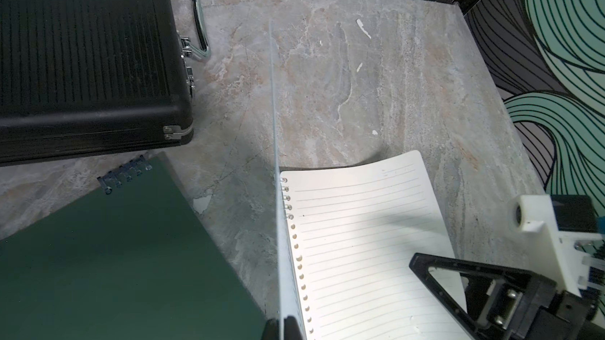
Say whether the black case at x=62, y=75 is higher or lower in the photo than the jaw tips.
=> Higher.
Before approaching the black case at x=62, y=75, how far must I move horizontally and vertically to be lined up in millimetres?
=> 167 mm to the left and 75 mm up.
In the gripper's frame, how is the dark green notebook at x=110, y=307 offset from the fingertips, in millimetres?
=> 139 mm to the left, 83 mm down and 72 mm forward.
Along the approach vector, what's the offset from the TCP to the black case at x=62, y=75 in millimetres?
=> About 138 mm.
